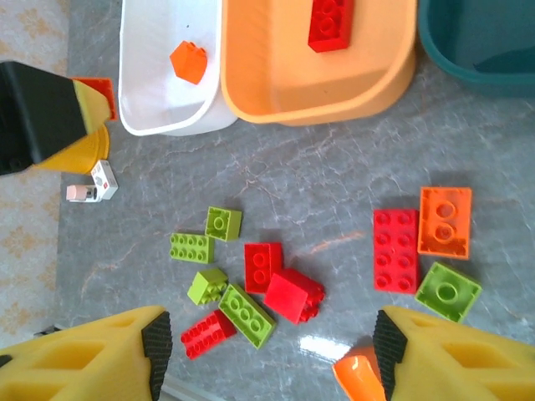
Tell me if the red lego near (396, 271) would slide into a 5.3 cm opening without touching the sides. yes
If you stretched a string from the small lime green lego near (446, 291) straight to the red lego near (396, 271), how long would it be in centimeters? Just the number. 3.6
How long is the orange lego near (445, 206), measured along its longest visible side in centimeters? Just the number. 4.7
Compute the real length of the red lego near (396, 271). (Unit: centimeters) Just the number. 6.2
